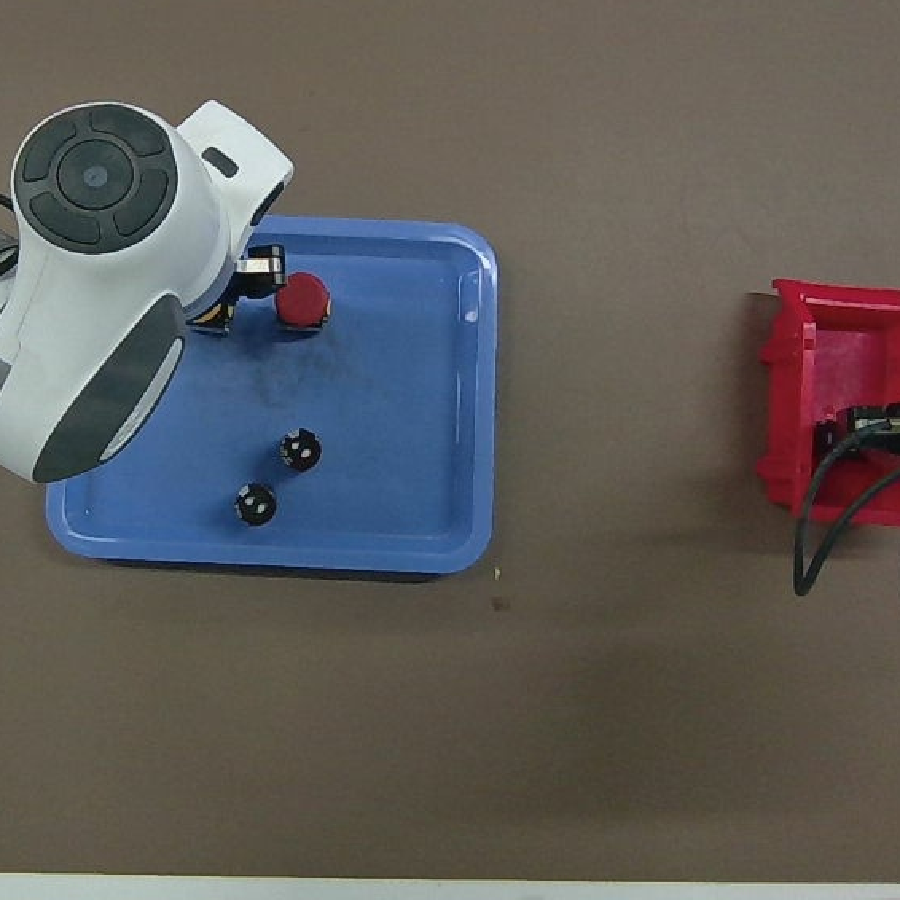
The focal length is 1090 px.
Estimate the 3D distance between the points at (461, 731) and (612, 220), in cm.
41.4
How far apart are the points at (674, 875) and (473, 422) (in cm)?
36.6
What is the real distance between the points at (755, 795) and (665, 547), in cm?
19.1
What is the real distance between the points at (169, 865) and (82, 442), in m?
0.470
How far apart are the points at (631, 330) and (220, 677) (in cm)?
41.6
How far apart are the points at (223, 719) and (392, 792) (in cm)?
13.7
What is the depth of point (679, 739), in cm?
81.9
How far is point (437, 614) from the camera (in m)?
0.837
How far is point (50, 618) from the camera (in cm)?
83.7
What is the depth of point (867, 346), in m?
0.849
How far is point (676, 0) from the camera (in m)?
0.889
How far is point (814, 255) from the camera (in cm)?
86.2
